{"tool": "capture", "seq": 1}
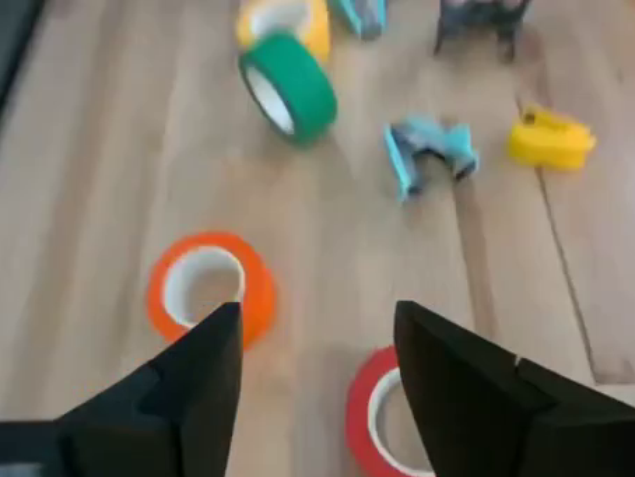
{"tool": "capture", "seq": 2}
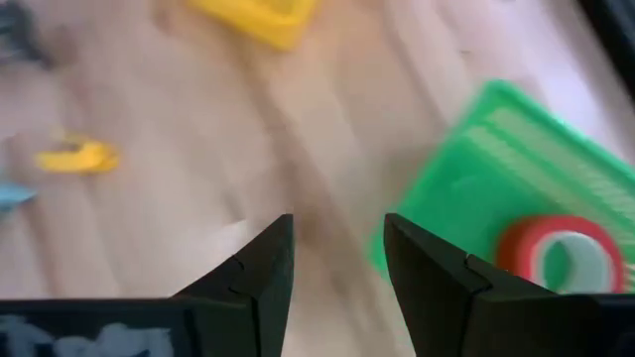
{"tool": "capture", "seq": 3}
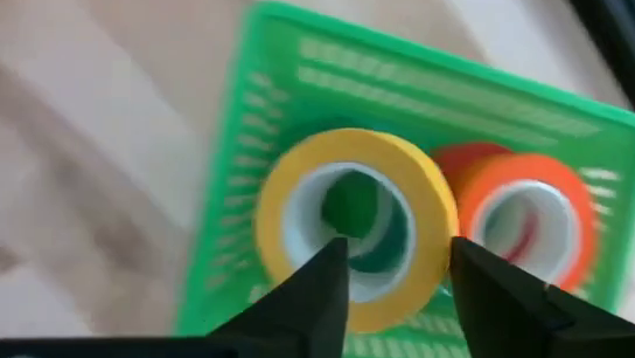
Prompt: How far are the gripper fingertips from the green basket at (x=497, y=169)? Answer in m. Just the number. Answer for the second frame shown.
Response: 0.152

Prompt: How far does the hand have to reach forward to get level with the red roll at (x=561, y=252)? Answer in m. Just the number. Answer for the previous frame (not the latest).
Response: 0.075

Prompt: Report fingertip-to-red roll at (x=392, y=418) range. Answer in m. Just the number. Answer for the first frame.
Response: 0.112

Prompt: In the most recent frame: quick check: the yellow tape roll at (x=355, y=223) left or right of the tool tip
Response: left

